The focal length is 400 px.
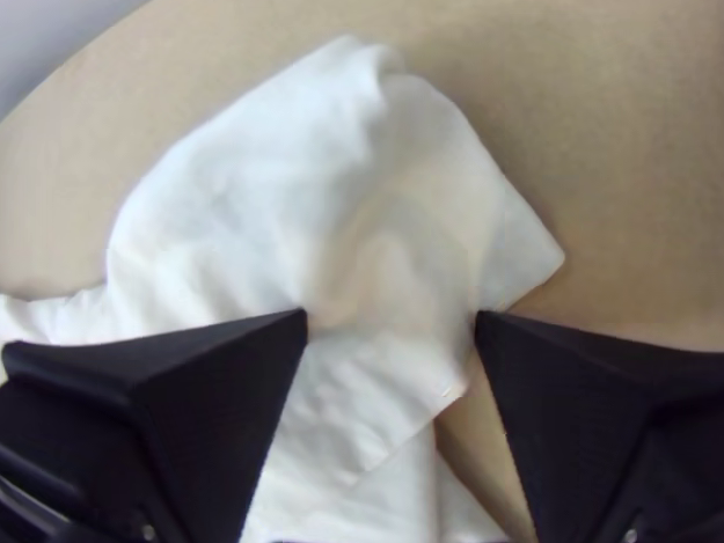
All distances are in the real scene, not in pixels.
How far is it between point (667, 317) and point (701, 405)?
0.08 metres

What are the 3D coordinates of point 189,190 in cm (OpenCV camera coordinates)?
(-5.3, -2.3, 11.2)

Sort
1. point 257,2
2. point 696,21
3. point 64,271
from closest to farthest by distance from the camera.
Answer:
point 696,21, point 257,2, point 64,271

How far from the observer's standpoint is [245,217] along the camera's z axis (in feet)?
0.35

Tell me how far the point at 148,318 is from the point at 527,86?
0.15 metres

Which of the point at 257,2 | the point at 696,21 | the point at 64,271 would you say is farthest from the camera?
the point at 64,271

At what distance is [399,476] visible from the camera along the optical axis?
10.7 cm

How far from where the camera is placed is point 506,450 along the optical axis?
11.6 centimetres

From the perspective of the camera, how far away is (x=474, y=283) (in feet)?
0.34

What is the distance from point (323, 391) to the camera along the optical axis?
0.11 meters

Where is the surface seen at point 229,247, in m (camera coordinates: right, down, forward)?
(-0.038, -0.006, 0.109)

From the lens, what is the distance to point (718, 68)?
87mm

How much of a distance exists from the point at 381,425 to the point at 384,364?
0.062ft

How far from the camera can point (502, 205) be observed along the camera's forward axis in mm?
101

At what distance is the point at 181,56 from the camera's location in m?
0.16

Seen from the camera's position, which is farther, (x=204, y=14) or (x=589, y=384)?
(x=204, y=14)

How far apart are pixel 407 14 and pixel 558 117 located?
6.9 cm

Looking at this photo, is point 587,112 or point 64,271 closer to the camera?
point 587,112

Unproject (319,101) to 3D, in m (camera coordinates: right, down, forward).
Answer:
(-0.012, -0.046, 0.101)

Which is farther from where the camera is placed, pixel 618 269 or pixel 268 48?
pixel 268 48

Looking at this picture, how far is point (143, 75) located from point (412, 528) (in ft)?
0.77

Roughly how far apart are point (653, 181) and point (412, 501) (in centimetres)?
12.5

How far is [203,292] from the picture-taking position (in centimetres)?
11.1
